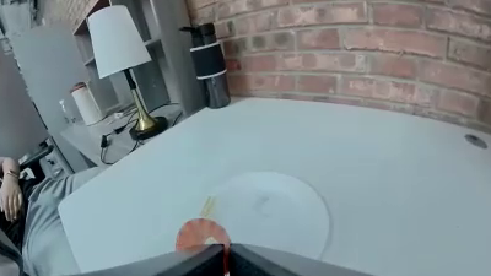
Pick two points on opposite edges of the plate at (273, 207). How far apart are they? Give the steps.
True size ≈ 14.4 cm
Edge pixels: (210, 197), (329, 222)
Size in the image = √((329 - 210)² + (222 - 197)²) = 122 px
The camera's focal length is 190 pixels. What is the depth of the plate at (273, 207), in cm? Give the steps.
Depth = focal length · true size / size in the image = 190 · 14.4 / 122 = 22.4 cm
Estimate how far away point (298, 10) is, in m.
0.368
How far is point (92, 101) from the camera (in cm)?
84.7
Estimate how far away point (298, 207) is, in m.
0.204
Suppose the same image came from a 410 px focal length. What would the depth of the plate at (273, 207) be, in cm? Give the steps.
Depth = focal length · true size / size in the image = 410 · 14.4 / 122 = 48.4 cm
